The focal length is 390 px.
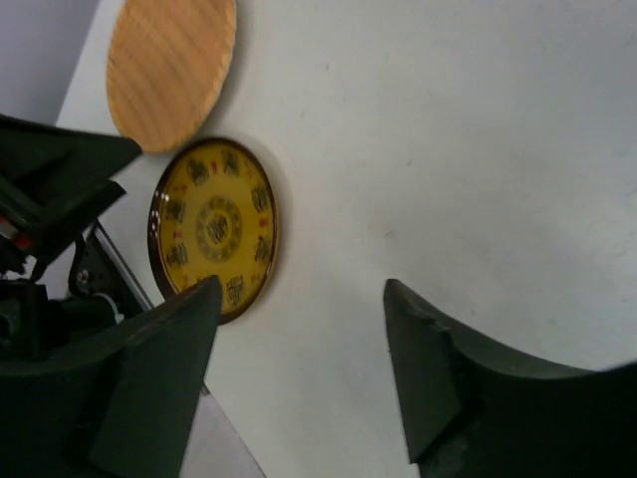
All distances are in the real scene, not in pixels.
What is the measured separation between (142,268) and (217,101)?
18.0 centimetres

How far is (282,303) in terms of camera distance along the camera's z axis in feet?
0.95

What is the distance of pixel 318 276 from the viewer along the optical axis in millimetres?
271

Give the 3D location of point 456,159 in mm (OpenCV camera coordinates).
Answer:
(78, -48, 221)

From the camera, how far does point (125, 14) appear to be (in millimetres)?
379

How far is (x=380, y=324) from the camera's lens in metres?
0.24

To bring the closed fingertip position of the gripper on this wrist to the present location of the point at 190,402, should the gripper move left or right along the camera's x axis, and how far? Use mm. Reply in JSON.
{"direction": "left", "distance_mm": 32}

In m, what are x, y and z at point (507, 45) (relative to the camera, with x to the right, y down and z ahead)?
(0.101, -0.108, 0.208)

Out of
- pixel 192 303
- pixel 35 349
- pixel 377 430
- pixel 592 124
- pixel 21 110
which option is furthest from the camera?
pixel 21 110

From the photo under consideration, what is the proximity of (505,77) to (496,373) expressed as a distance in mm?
196

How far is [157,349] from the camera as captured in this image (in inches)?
3.59

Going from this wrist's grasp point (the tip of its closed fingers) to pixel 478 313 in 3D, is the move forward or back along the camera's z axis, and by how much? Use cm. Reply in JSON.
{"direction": "forward", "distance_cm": 6.3}

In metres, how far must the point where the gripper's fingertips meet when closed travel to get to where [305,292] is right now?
0.13

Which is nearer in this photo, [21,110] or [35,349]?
[35,349]

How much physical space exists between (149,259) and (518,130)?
0.31m

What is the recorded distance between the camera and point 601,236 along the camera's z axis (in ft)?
0.60

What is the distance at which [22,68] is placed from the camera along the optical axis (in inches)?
18.88

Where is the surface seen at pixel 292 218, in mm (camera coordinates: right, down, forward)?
(-19, -19, 285)

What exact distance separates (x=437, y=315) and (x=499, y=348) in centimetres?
2.3

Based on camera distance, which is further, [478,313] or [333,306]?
[333,306]

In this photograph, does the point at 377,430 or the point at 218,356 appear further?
the point at 218,356

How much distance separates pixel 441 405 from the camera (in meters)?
0.08

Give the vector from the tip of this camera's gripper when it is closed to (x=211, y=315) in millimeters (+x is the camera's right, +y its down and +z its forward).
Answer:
(-31, 8, -14)

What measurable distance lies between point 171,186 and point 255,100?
10.9cm

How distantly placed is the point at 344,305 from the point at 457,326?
0.16 m

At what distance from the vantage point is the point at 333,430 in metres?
0.26

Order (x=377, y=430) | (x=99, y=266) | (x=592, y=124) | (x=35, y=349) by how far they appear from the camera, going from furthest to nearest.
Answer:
(x=99, y=266), (x=35, y=349), (x=377, y=430), (x=592, y=124)
